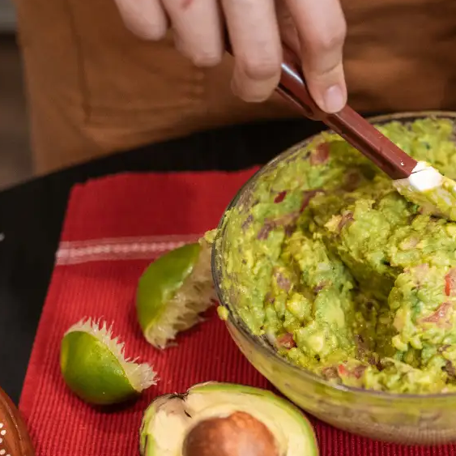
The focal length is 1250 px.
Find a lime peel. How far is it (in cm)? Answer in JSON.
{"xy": [175, 292], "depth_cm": 67.6}
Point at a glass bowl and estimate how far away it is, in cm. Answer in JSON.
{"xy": [430, 406], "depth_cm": 55.6}
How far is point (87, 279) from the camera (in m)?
0.723
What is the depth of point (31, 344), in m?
0.696
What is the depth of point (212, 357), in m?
0.677
